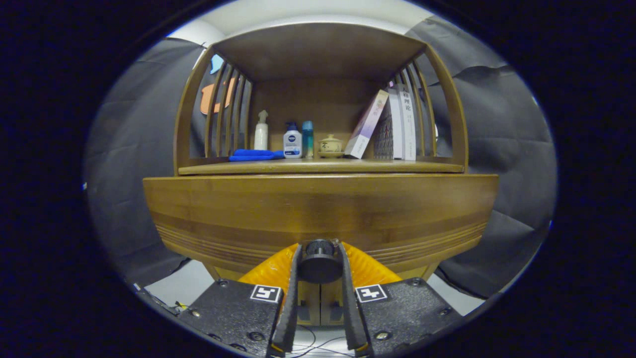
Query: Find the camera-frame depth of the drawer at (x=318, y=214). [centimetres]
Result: 14.3 centimeters, roughly.
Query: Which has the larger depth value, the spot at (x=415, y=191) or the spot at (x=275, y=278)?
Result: The spot at (x=415, y=191) is deeper.
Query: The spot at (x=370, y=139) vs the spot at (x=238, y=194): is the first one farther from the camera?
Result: Yes
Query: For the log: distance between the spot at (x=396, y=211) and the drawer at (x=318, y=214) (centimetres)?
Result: The distance is about 7.8 centimeters.
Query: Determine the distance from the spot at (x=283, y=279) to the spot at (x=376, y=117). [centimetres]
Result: It's about 43.0 centimeters.
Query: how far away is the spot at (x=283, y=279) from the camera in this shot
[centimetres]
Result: 8.2 centimeters, roughly.
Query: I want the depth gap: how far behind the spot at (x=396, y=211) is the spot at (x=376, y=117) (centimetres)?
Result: Roughly 22.8 centimeters.
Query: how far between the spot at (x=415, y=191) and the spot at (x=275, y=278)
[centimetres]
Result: The distance is about 15.1 centimeters.
